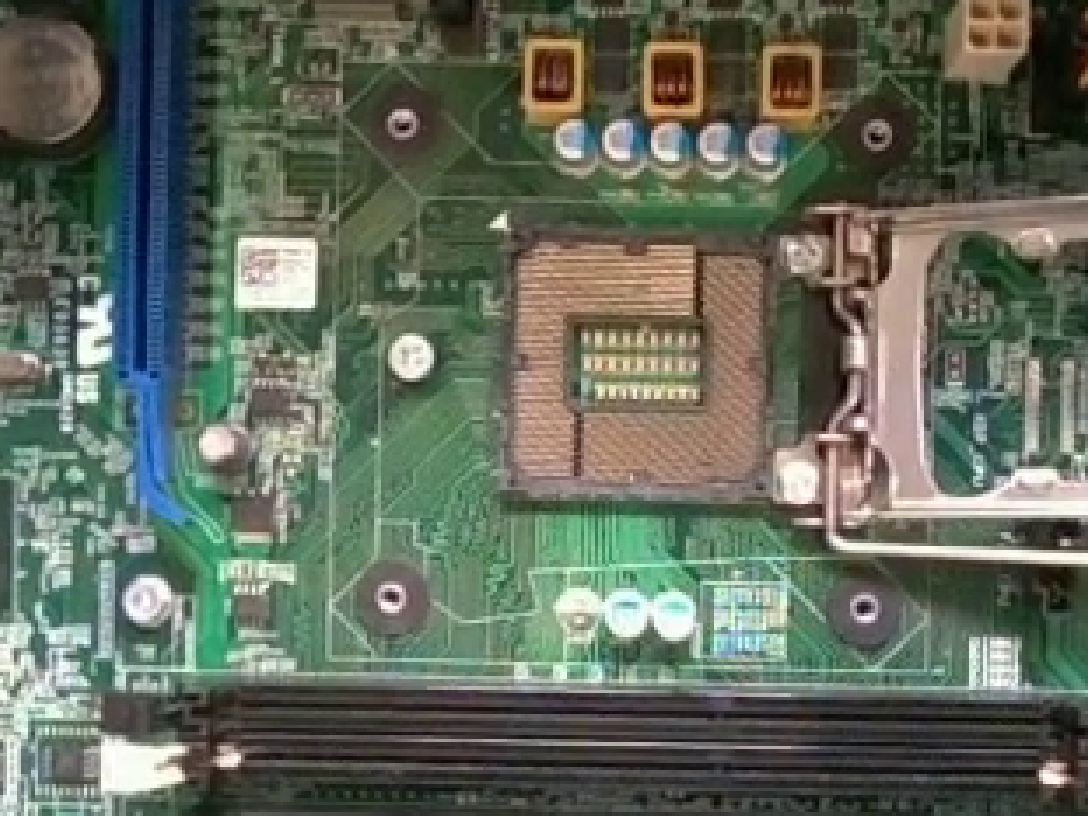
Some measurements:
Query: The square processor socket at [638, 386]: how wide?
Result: 4.0 cm
